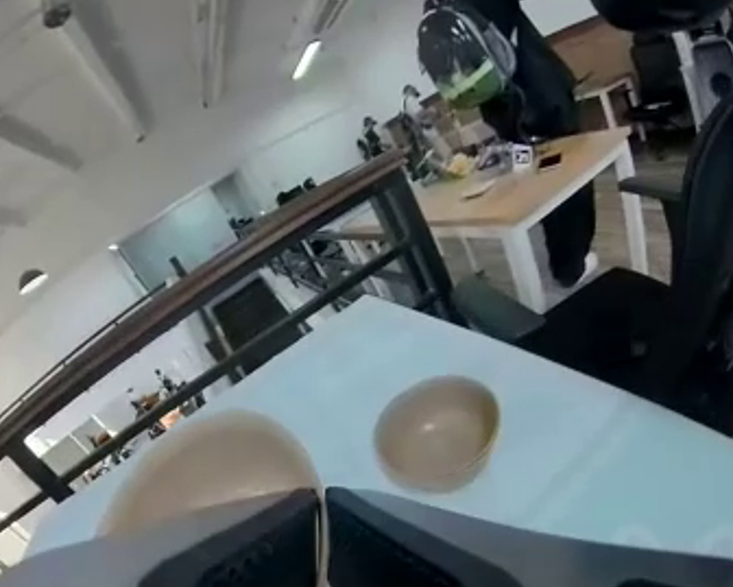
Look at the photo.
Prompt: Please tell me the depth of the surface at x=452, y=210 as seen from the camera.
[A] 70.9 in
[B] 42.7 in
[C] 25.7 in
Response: [B] 42.7 in

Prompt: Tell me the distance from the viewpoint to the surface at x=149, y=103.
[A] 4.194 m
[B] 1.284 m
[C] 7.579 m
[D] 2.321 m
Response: [A] 4.194 m

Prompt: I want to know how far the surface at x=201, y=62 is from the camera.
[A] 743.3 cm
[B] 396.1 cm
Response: [B] 396.1 cm

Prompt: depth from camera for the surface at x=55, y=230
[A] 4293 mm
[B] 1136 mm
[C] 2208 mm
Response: [A] 4293 mm

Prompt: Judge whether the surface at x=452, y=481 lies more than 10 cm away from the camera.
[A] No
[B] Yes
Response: [B] Yes

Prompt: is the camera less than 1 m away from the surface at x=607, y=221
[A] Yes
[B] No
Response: [B] No

